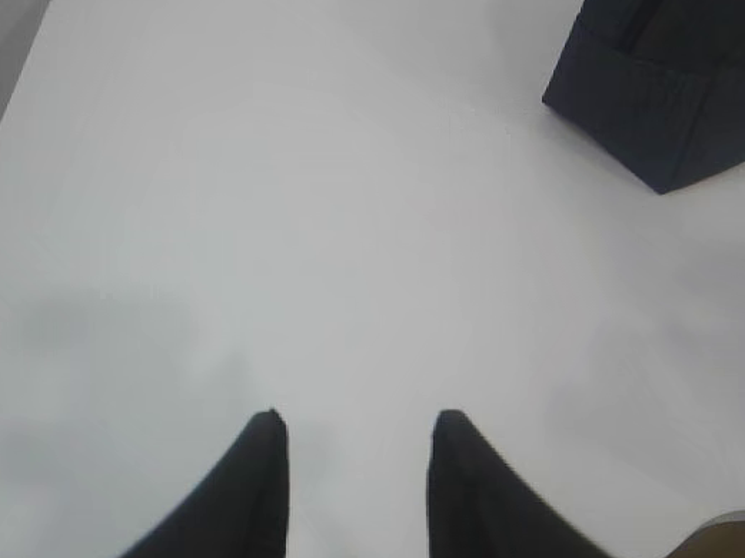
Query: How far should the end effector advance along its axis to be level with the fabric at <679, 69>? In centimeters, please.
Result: About 34.8 cm.
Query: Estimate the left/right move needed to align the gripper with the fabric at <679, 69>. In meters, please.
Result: Right: 0.198 m.
